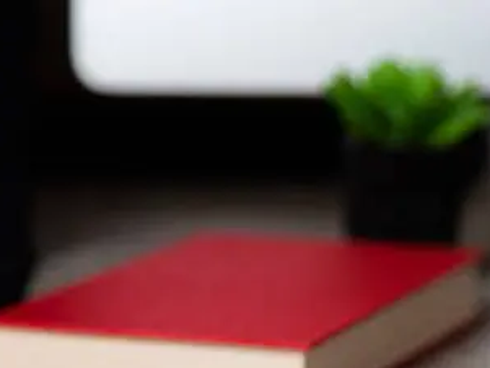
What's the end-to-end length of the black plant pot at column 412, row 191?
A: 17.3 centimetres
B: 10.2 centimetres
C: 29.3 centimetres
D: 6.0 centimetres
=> D
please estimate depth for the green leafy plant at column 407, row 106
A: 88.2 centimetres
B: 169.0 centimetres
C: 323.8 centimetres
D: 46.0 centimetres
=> A
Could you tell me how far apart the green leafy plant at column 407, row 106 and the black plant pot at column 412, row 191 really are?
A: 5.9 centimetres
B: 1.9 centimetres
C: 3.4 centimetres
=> C
